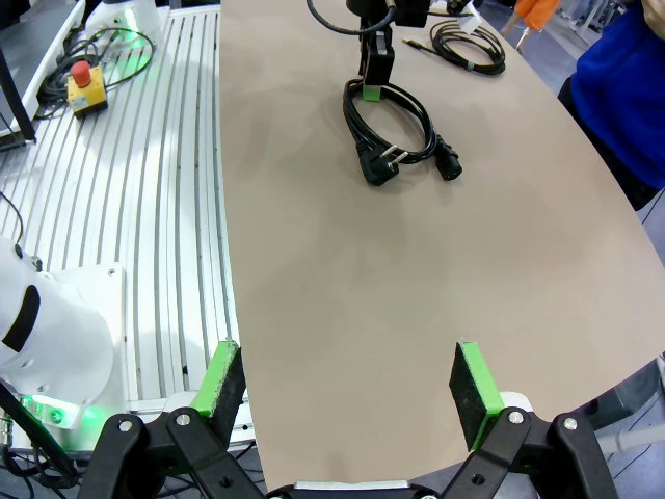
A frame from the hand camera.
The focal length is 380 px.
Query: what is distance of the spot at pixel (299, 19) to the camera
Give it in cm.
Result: Roughly 56.6 centimeters from the viewpoint.
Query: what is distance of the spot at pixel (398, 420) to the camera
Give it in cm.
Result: Roughly 27.9 centimeters from the viewpoint.
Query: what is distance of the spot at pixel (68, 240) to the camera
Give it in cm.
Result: Roughly 46.5 centimeters from the viewpoint.
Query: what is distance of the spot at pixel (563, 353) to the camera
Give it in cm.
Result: Roughly 32.6 centimeters from the viewpoint.
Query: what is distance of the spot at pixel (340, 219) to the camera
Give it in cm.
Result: Roughly 36.4 centimeters from the viewpoint.
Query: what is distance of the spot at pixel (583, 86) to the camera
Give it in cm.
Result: Roughly 65.6 centimeters from the viewpoint.
